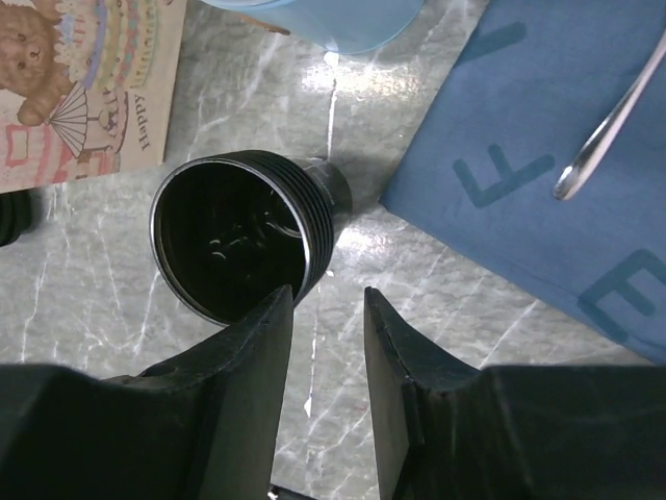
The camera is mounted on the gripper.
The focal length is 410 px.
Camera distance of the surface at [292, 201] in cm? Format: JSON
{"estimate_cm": 18.3}

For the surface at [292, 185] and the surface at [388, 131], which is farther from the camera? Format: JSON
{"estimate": "surface at [388, 131]"}

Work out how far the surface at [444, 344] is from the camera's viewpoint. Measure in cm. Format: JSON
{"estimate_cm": 32.5}

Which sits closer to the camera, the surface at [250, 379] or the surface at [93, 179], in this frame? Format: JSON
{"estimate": "surface at [250, 379]"}

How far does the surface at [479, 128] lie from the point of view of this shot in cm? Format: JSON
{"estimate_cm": 26.1}

